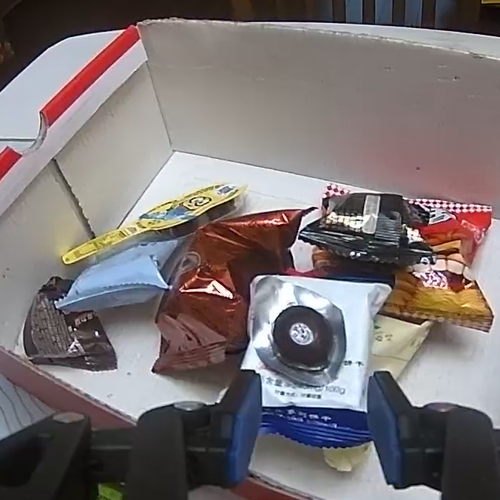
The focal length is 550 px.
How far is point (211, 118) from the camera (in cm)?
34.9
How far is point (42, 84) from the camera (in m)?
0.48
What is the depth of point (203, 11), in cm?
211.8
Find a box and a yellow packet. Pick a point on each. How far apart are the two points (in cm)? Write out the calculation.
Box: at (284, 109), depth ≈ 32.3 cm
Yellow packet: at (173, 216), depth ≈ 31.4 cm
Offset in the image plane ≈ 9.1 cm
Depth offset = 32.3 - 31.4 = 0.9 cm
Distance = sqrt(offset in the image plane^2 + depth offset^2) = sqrt(9.1^2 + 0.9^2) = 9.1 cm
